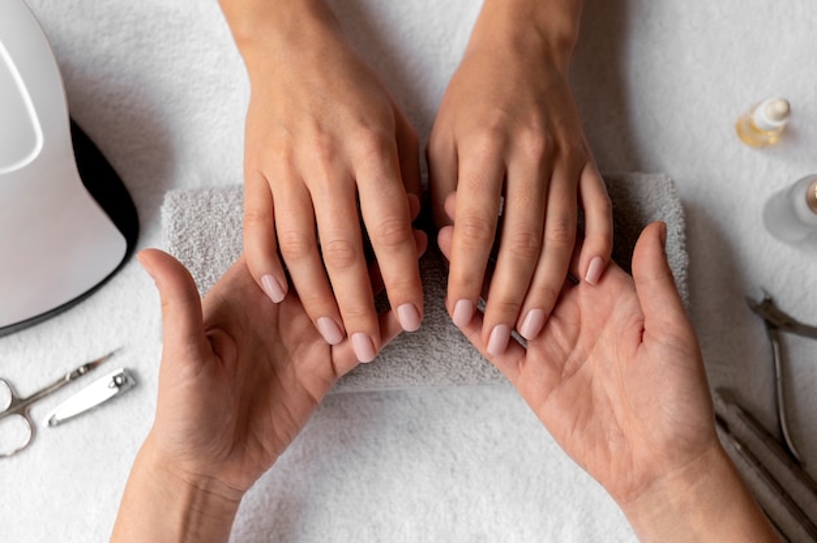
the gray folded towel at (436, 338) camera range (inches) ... 23.8
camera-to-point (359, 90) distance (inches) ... 23.6
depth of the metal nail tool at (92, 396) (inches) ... 25.1
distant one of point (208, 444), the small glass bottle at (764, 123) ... small glass bottle at (764, 123)
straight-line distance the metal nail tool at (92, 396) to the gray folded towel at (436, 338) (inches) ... 7.9
